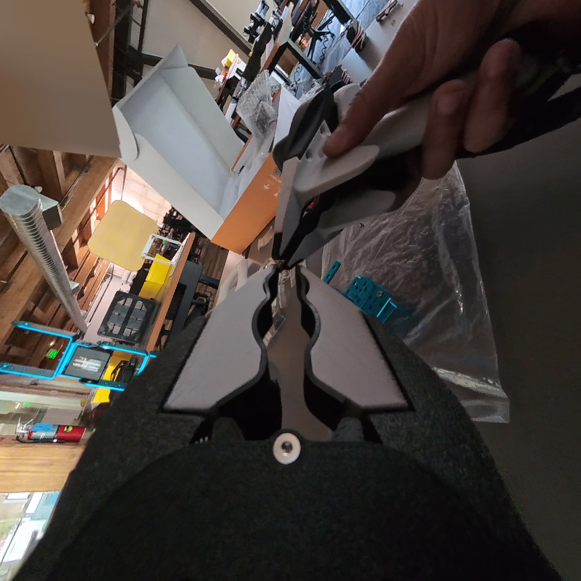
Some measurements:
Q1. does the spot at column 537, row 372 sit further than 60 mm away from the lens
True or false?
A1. true

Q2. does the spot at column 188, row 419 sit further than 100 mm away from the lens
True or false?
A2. false

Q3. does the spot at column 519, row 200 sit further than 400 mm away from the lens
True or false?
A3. false

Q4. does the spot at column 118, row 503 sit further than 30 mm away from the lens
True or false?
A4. true

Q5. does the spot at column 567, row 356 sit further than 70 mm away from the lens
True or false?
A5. true

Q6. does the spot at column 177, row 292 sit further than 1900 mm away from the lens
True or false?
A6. false

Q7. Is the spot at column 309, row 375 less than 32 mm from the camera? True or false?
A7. false

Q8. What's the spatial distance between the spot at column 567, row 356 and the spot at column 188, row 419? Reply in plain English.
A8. My estimate is 186 mm.

